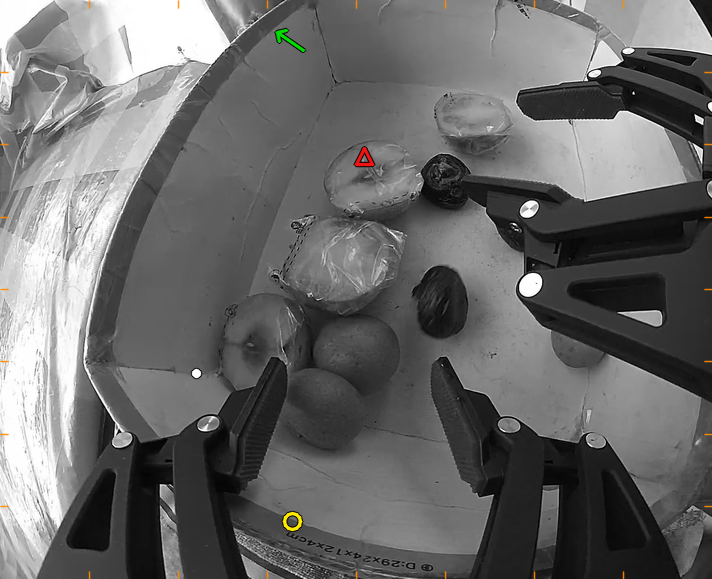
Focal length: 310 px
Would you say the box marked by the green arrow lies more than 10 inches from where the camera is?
no
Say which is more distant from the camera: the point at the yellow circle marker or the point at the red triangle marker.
the point at the red triangle marker
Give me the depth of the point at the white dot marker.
about 6 inches
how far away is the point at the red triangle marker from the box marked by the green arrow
about 5 inches
